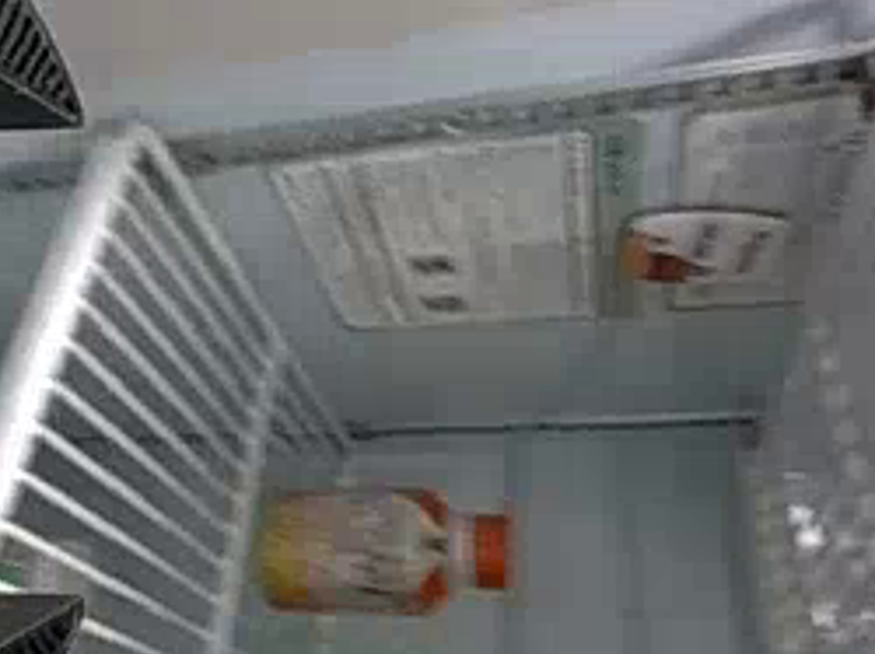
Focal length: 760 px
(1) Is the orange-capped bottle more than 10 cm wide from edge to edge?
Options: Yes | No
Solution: No
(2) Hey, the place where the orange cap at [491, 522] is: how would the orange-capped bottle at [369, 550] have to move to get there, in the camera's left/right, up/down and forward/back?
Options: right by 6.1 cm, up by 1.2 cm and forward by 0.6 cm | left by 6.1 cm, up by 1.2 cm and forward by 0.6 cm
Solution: right by 6.1 cm, up by 1.2 cm and forward by 0.6 cm
